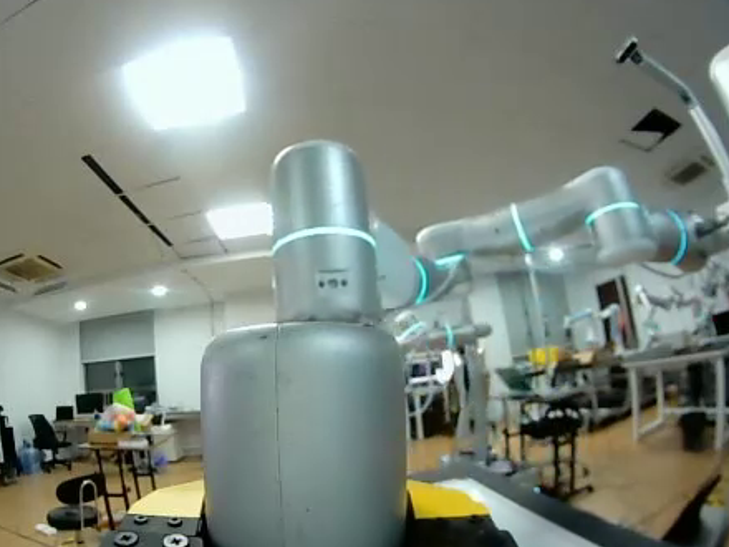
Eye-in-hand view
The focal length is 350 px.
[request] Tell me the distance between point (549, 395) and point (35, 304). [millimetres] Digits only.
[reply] 5904
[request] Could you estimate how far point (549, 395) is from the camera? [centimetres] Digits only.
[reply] 184.3
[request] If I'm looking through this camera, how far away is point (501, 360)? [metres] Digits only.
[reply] 5.158
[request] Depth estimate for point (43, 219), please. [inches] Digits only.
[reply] 81.7
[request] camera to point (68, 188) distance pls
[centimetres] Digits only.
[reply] 192.2
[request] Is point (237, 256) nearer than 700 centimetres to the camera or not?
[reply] Yep
